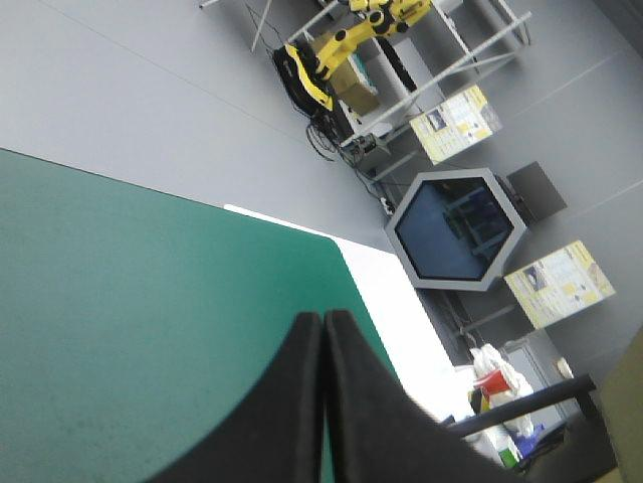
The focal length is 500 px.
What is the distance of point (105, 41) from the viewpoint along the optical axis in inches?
83.60

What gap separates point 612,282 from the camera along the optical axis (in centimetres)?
347.5

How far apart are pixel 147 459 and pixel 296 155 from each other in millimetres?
2892

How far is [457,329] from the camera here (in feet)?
12.822

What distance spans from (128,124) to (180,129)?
31.3cm

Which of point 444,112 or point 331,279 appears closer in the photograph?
point 331,279

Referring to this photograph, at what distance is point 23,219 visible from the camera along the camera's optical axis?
0.473m

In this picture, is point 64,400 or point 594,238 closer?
point 64,400

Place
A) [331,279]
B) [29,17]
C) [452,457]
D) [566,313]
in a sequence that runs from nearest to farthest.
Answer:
1. [452,457]
2. [331,279]
3. [29,17]
4. [566,313]

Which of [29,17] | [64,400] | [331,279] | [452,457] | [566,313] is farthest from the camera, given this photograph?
[566,313]

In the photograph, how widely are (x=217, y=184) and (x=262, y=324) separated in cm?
160.0

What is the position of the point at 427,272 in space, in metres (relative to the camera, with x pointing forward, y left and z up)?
(3.786, -0.837, -0.423)

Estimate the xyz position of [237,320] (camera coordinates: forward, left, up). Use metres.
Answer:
(0.656, 0.105, -0.137)

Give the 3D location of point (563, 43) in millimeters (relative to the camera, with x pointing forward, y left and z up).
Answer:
(3783, -1849, 1304)

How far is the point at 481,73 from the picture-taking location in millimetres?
4016

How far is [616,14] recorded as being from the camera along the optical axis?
3642 millimetres

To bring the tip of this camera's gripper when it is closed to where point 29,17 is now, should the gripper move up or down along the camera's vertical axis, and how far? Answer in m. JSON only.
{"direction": "up", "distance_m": 0.741}

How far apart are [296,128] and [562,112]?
1.982 metres

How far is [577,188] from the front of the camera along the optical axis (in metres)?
3.632

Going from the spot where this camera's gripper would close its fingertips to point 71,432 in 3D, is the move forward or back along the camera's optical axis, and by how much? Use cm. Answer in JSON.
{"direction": "forward", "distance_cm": 27.8}

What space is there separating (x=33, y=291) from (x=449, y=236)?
3.518m

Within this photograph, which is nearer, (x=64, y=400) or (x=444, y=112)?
(x=64, y=400)

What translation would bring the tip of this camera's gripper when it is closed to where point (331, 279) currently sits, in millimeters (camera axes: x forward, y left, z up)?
(853, -25, -91)

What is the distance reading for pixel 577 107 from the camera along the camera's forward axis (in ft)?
12.106

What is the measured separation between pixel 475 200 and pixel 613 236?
94.9 centimetres

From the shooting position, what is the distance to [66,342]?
438 millimetres

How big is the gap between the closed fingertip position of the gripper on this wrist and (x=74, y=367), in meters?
0.387
